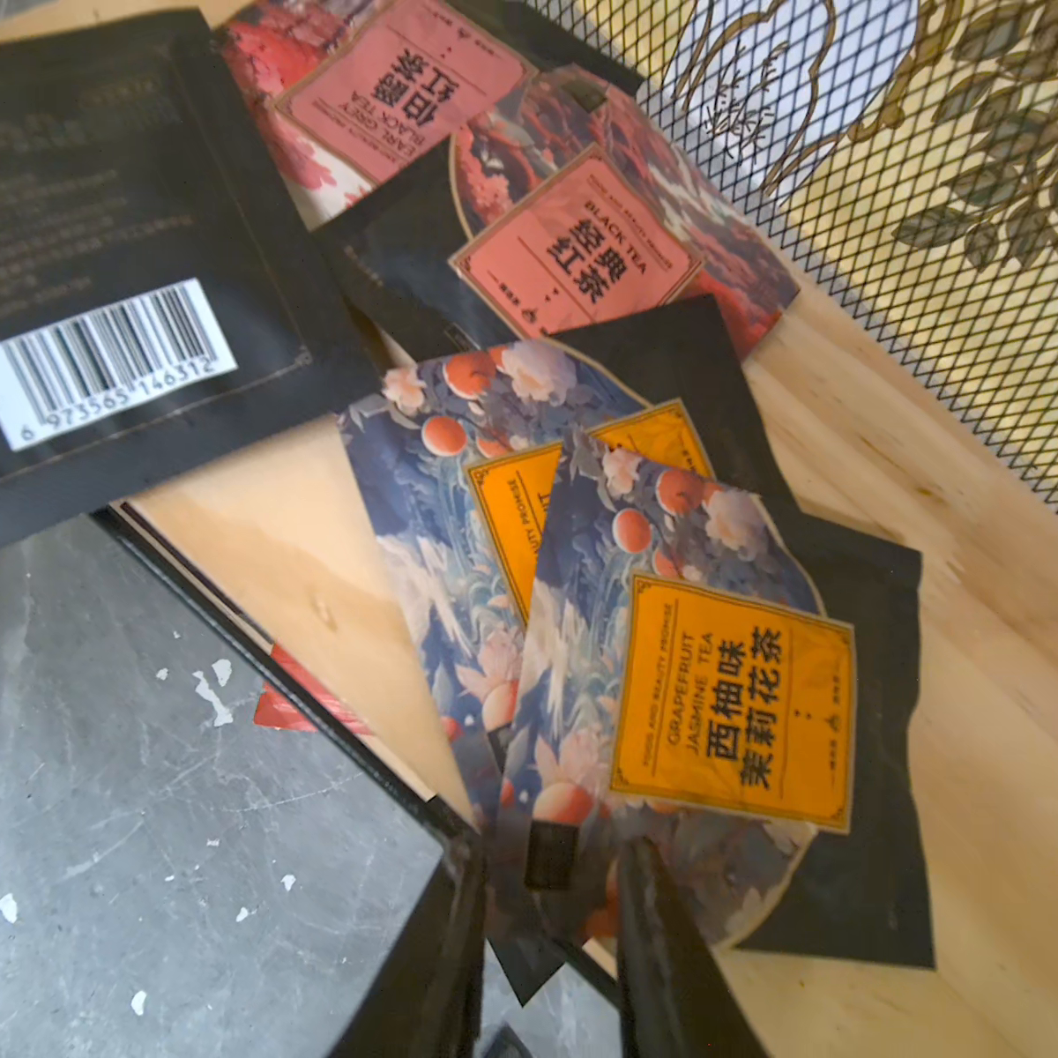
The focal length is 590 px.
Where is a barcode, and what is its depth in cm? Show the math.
Position in the image: (61, 376)
Edges: (84, 313), (120, 411)
Apparent size = √((120 - 84)² + (411 - 313)²) = 104 px
Physical size ≈ 1.7 cm
Depth = focal length · physical size / apparent size = 590 · 1.7 / 104 = 9.6 cm
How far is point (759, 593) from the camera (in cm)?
11.6
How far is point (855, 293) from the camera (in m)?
0.423
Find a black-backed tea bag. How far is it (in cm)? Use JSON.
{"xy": [61, 302], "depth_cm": 9.9}
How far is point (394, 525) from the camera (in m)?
0.103
